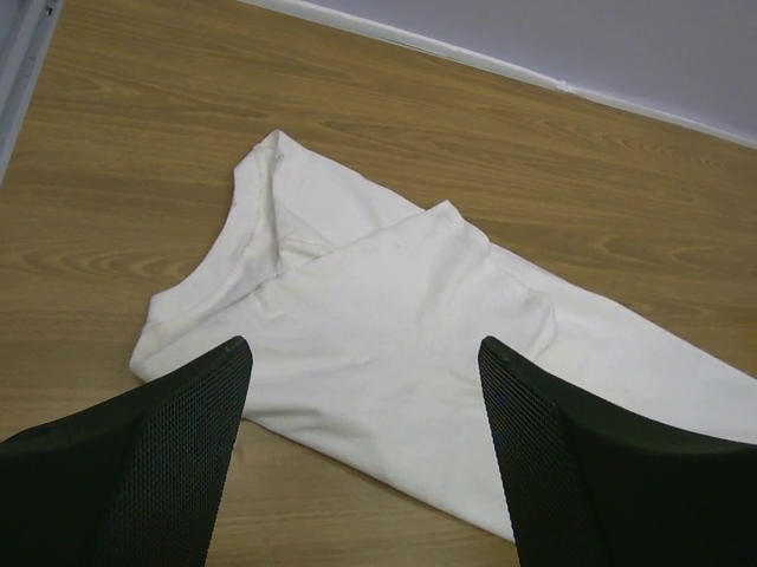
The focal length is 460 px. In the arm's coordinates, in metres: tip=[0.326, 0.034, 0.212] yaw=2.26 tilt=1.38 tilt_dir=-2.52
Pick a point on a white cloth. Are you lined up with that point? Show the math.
White cloth: at (363, 295)
Where the gripper would land if lowered straight down: (277, 446)
Offset right in the image ~ 0.055 m
Offset up in the image ~ 0.117 m
Image right, in the arm's axes = (cos(yaw), sin(yaw)) = (cos(2.26), sin(2.26)) = (-0.636, 0.772)
Image up, in the arm's axes = (-sin(yaw), cos(yaw)) = (-0.772, -0.636)
Move = offset right * image right + offset up * image up = 0.055 * (-0.636, 0.772) + 0.117 * (-0.772, -0.636) = (-0.125, -0.032) m
New position = tip + move = (0.326, 0.034) + (-0.125, -0.032) = (0.201, 0.002) m
Distance to move = sqrt((-0.125)**2 + (-0.032)**2) = 0.129 m
Lined up (within 0.02 m)? 0.129 >= 0.02, so no
